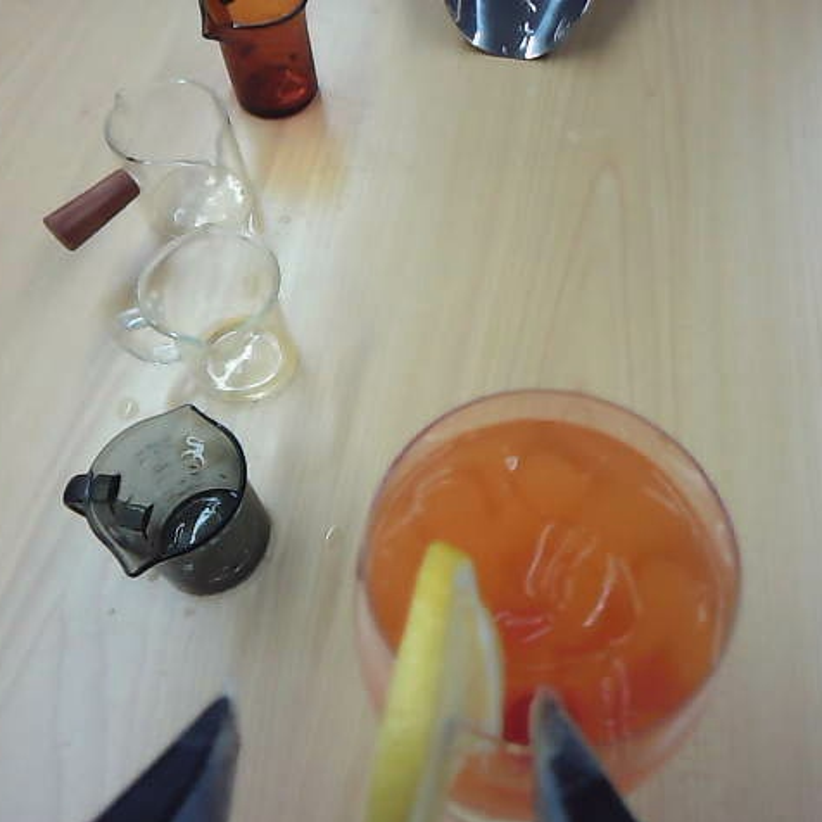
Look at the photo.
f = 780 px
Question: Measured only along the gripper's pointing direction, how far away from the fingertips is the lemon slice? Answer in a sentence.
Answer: That'd be 0.4 inches.

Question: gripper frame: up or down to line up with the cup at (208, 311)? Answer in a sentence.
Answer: Move the gripper down.

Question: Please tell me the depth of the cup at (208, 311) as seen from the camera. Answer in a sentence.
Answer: I'd say 15.9 inches.

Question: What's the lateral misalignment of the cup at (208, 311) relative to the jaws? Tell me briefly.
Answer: Looks like 4.8 inches to the left.

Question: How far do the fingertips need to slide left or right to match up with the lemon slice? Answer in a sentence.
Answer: My estimate is 0.3 inches to the right.

